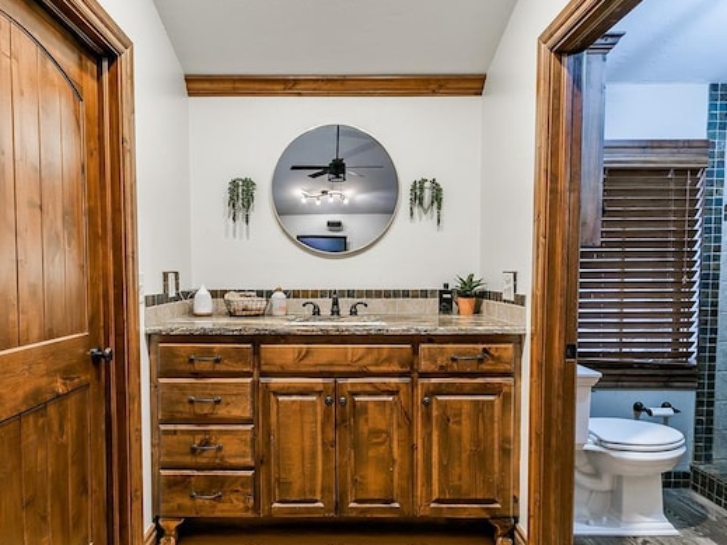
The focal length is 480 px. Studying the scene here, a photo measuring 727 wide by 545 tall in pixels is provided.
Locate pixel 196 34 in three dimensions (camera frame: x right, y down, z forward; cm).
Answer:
(-79, -113, 227)

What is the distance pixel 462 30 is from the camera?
227cm

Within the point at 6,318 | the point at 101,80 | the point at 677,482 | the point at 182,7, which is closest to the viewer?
the point at 6,318

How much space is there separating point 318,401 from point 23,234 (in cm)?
120

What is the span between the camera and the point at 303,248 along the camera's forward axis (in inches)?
106

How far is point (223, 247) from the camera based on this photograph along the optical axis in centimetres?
267

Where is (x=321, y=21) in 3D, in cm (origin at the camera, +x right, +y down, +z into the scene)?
(-19, -115, 221)

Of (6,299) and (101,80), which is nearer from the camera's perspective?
(6,299)

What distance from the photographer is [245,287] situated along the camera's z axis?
2681 mm

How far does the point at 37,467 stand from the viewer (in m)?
1.38

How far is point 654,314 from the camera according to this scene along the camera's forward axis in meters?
2.66

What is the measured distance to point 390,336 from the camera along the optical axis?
1995 millimetres

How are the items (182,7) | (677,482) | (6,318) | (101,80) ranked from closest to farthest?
(6,318) < (101,80) < (182,7) < (677,482)

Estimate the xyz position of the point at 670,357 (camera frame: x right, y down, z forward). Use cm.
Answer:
(170, 48, 265)

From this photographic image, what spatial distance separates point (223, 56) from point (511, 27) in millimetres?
1400

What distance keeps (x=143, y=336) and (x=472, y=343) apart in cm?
135

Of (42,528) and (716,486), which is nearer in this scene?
(42,528)

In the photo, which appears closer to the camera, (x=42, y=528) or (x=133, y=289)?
(x=42, y=528)

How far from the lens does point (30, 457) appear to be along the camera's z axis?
134cm

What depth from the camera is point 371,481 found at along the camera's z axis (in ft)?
6.53

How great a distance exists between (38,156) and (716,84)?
125 inches

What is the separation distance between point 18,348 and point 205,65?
1757 millimetres

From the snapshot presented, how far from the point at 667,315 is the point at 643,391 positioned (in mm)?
443
